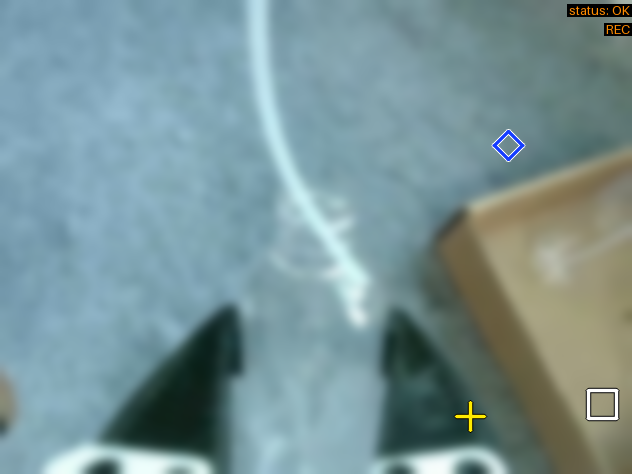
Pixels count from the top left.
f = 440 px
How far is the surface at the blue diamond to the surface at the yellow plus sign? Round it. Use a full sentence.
Taking depth into account, the surface at the blue diamond and the surface at the yellow plus sign are 25 centimetres apart.
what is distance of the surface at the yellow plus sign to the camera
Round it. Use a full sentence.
The surface at the yellow plus sign sits 8 centimetres from the camera.
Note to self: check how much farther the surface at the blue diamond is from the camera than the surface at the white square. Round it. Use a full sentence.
The depth of the surface at the blue diamond minus the depth of the surface at the white square comes out to 6 centimetres.
